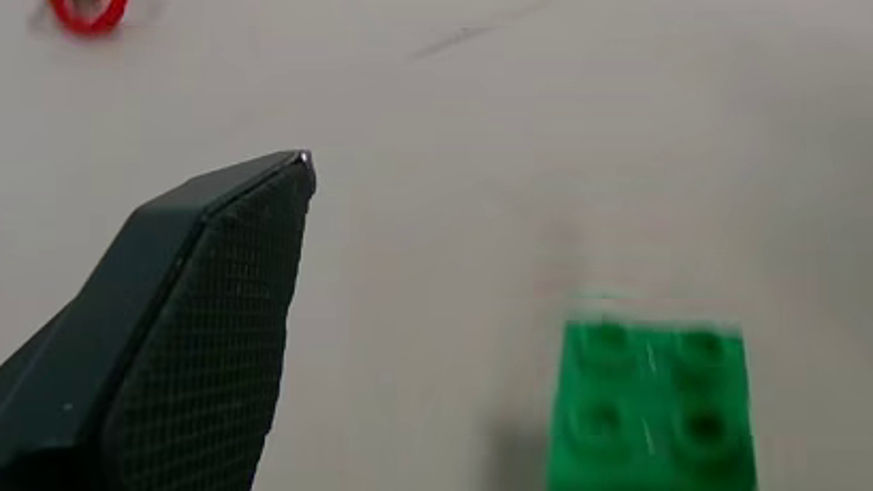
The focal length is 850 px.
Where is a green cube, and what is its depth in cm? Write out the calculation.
Pixel: (652, 460)
Edge pixels: (546, 458), (755, 473)
Apparent size = √((755 − 546)² + (473 − 458)²) = 210 px
Real size ≈ 3.1 cm
Depth = focal length × real size ÷ apparent size = 850 × 3.1 ÷ 210 = 12.5 cm
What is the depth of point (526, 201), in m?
0.224
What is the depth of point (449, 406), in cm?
17.0
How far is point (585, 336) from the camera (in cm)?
13.9
